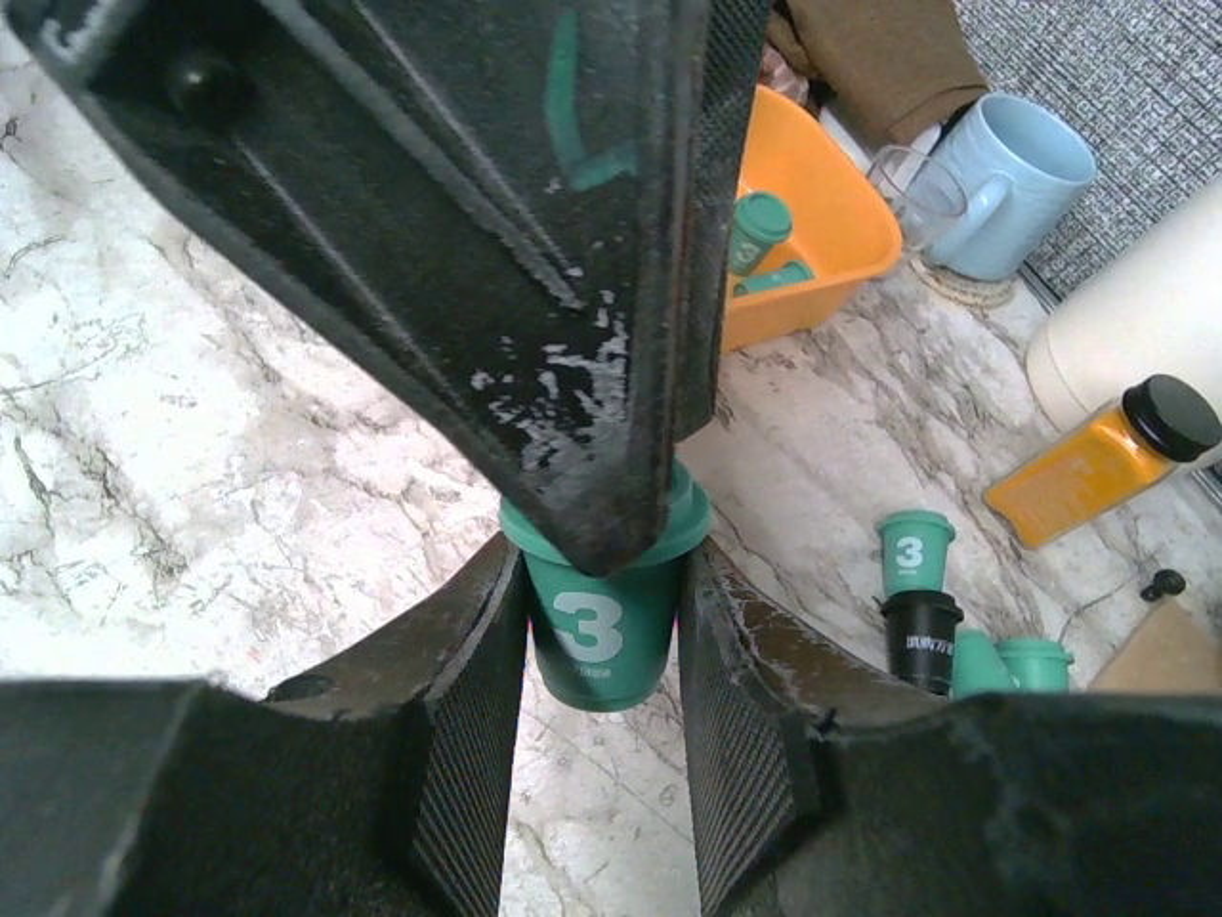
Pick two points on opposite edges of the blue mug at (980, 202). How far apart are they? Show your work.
Actual span ≈ 13.1 cm
Edges: (931, 260), (1055, 117)
Span in pixels = √((1055 - 931)² + (260 - 117)²) = 189 px
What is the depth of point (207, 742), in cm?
3.7
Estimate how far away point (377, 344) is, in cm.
8.4
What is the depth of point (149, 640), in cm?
26.6
